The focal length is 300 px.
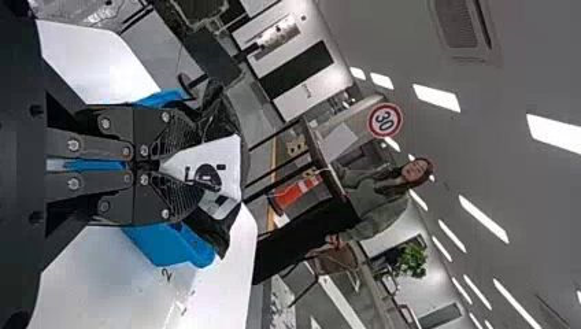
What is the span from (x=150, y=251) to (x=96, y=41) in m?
0.449

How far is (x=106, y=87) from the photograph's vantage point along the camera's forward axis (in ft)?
1.721

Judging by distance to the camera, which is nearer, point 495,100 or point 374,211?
point 374,211

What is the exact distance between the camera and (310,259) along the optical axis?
7.898ft

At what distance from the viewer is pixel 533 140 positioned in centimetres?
272.0

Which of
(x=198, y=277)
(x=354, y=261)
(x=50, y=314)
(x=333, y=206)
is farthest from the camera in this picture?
(x=354, y=261)

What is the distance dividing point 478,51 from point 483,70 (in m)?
0.243

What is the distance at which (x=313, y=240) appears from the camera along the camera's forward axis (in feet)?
6.701

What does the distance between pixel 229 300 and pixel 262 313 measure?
1.899 m

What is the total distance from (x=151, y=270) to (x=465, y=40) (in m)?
3.323

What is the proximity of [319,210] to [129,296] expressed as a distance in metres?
1.740

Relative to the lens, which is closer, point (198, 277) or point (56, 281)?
point (56, 281)

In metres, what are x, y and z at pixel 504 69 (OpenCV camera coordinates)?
(1.844, -0.826, 2.584)

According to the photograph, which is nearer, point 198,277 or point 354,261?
point 198,277

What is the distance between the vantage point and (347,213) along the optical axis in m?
2.010

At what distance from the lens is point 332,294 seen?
12.949 feet

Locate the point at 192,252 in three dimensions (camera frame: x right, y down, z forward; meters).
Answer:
(-0.130, 0.114, 0.377)

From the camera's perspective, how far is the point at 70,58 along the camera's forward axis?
485 mm

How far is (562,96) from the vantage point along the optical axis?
7.210ft

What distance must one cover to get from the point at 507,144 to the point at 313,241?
2.483 meters

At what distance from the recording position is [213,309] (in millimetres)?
479

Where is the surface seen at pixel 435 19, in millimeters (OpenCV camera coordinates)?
(1460, -1494, 3070)

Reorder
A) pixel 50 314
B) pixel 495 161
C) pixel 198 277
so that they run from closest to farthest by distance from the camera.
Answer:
pixel 50 314
pixel 198 277
pixel 495 161
